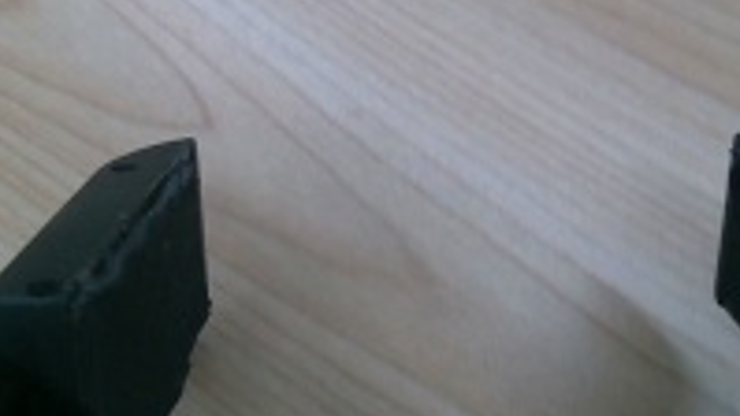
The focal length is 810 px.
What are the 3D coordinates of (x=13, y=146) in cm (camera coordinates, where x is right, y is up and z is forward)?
(-5.3, 0.9, 12.1)

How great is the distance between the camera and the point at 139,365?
0.245 ft

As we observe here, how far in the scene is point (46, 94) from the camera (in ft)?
0.414

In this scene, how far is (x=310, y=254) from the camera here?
12.0 centimetres

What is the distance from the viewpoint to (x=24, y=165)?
0.120 metres

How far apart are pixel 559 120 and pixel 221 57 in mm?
57

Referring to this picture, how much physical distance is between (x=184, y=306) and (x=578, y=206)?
66 mm

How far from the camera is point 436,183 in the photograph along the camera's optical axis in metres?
0.126

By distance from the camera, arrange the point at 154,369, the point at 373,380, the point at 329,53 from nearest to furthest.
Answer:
the point at 154,369 → the point at 373,380 → the point at 329,53

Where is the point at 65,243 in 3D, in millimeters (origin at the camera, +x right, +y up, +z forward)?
(-26, -3, 71)

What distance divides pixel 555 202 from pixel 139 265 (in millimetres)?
72

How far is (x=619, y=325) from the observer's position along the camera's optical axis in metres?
0.119

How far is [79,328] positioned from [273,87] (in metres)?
0.073

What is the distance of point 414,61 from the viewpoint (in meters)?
0.135

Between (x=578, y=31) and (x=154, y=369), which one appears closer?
(x=154, y=369)

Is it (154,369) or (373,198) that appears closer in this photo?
(154,369)

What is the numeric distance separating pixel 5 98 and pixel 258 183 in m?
0.041

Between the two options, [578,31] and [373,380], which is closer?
[373,380]

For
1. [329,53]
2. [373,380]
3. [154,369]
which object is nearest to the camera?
[154,369]

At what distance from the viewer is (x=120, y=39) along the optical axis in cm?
13.2

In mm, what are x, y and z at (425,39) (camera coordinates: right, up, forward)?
(10, 29, 136)

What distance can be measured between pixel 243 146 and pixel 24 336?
65mm

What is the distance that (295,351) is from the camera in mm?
114
